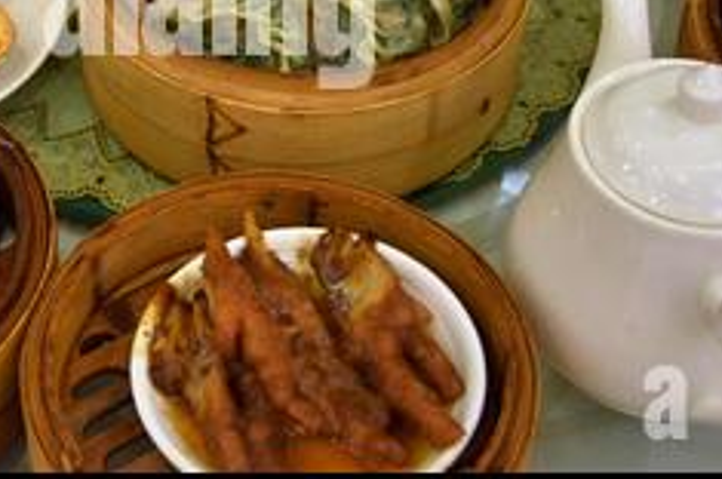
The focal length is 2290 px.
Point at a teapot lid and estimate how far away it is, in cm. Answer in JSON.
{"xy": [698, 145], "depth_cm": 75.5}
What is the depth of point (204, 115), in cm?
86.9
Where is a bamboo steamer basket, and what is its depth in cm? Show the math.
Location: (176, 234)
Edge pixels: (29, 339), (514, 302)
Size in pixels = sqrt((514 - 29)**2 + (339 - 302)**2) = 486 px
True size ~ 17.1 cm
Distance = focal length * true size / size in pixels = 2290 * 17.1 / 486 = 80.6 cm
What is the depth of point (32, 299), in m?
0.789
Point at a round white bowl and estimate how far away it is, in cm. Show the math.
Location: (296, 256)
Edge pixels: (130, 363), (477, 336)
Size in pixels = sqrt((477 - 130)**2 + (363 - 336)**2) = 348 px
True size ~ 11.8 cm
Distance = focal length * true size / size in pixels = 2290 * 11.8 / 348 = 77.6 cm
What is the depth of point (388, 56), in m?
0.884
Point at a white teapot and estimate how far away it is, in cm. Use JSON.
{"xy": [674, 234], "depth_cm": 74.5}
